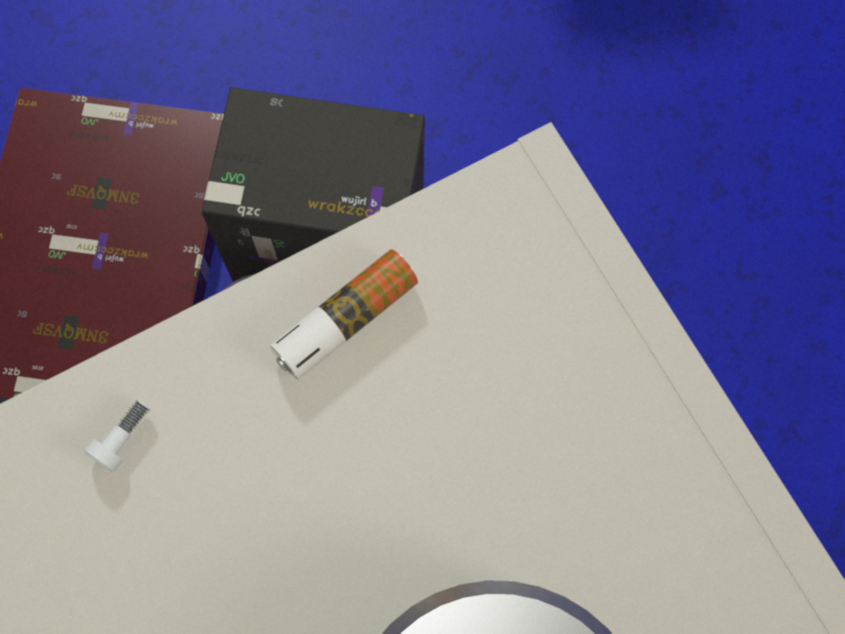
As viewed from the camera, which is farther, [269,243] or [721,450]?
[269,243]

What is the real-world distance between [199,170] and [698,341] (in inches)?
12.49

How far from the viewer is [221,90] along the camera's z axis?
29.80 inches

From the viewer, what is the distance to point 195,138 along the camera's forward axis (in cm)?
71.8

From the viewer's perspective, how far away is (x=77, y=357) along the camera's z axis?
677 mm

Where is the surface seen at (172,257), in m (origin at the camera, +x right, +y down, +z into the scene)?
(-0.147, -0.035, 0.695)

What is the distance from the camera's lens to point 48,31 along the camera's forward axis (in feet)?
2.52

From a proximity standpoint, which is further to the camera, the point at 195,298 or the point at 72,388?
the point at 195,298

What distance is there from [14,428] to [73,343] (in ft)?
1.04

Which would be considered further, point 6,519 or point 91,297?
point 91,297

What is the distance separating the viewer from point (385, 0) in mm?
777

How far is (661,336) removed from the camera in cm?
38.3

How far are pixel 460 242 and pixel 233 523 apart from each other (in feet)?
0.38

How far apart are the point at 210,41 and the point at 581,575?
1.692 ft

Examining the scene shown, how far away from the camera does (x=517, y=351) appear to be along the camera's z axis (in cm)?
38.1

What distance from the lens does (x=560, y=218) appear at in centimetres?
39.5

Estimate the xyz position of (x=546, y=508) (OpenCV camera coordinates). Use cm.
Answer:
(3.8, 5.9, 36.7)
